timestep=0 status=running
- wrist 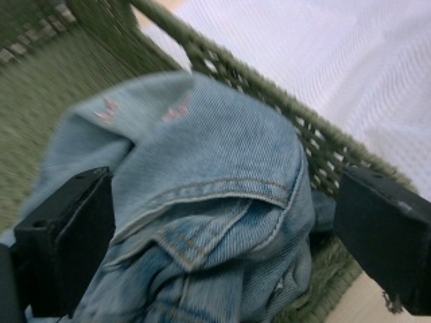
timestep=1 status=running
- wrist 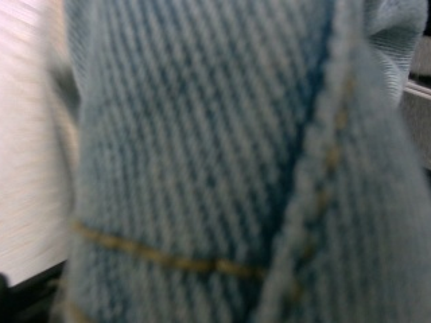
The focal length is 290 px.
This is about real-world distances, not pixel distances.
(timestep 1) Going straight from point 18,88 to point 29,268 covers twelve centimetres.
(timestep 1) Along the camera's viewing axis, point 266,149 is five centimetres out.
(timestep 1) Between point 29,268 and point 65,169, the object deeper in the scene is point 65,169.
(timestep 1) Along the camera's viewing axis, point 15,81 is nineteen centimetres out.
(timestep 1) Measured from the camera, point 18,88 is nineteen centimetres away.
